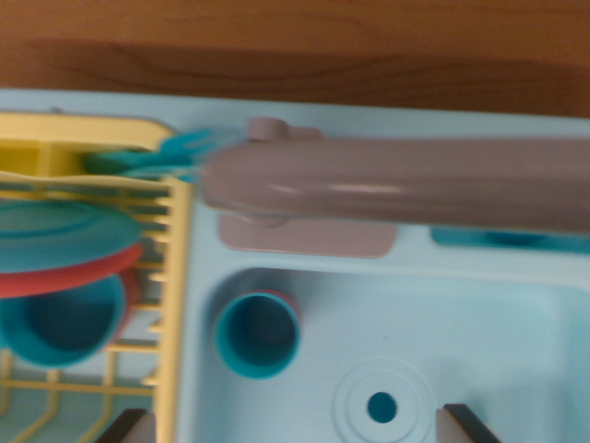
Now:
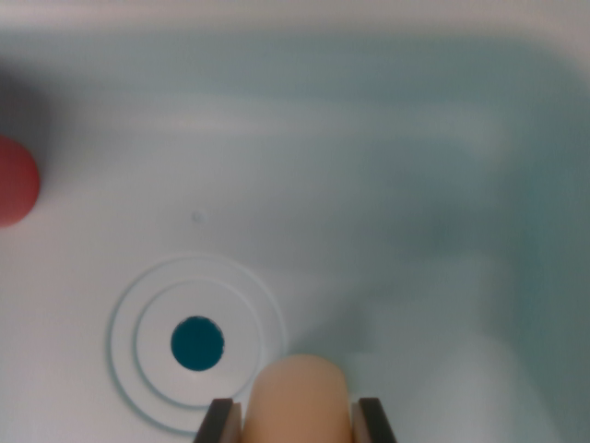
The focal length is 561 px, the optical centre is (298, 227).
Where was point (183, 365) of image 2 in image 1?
[373, 419]
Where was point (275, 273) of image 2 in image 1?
[429, 371]
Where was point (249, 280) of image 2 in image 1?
[414, 373]
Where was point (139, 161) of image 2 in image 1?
[356, 303]
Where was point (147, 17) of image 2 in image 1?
[413, 274]
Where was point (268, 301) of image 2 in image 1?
[424, 386]
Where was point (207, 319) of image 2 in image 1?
[388, 394]
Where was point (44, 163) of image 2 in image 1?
[304, 302]
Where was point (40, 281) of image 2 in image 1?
[296, 366]
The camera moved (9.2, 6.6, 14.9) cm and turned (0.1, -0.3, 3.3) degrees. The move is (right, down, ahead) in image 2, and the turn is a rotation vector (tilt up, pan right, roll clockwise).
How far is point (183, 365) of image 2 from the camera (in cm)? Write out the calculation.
In image 1: (373, 419)
Lens distortion: small
With the camera's turn undone = (373, 419) rotated by (-0.1, 0.3, -3.3) degrees = (387, 416)
Disparity in x = 387 − 183 = 204 px
Pixels from centre = 387 − 298 = 89 px
Depth = (focal length × move right − pixels from centre × move ahead) / disparity = (561 × 9.2 − 89 × 14.9) / 204 = (5161.2 − 1326.1) / 204 = 3835.1 / 204 = 18.8 cm
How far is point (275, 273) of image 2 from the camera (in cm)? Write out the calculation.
In image 1: (429, 371)
Lens distortion: small
With the camera's turn undone = (429, 371) rotated by (-0.1, 0.3, -3.3) degrees = (440, 364)
Disparity in x = 440 − 275 = 165 px
Pixels from centre = 440 − 298 = 142 px
Depth = (focal length × move right − pixels from centre × move ahead) / disparity = (561 × 9.2 − 142 × 14.9) / 165 = (5161.2 − 2115.8) / 165 = 3045.4 / 165 = 18.5 cm
